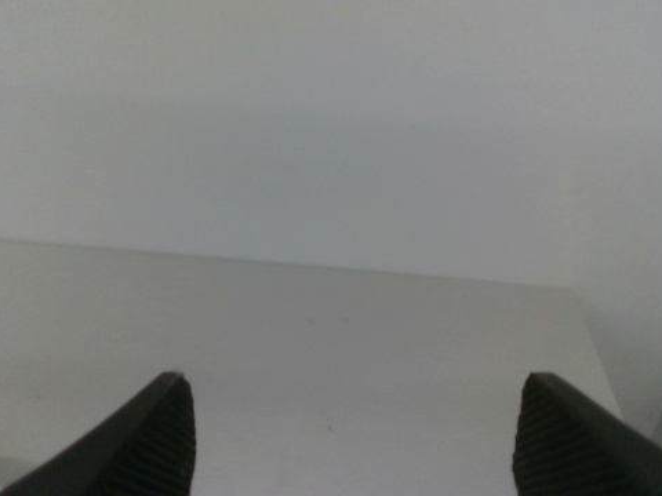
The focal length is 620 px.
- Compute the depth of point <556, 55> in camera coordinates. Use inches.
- 21.4 inches
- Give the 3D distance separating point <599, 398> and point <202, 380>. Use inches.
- 13.0 inches
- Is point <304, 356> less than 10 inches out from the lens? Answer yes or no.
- No
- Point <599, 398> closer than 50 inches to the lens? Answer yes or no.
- Yes
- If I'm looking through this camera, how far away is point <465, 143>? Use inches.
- 23.1 inches
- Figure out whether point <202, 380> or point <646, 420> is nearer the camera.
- Point <202, 380>
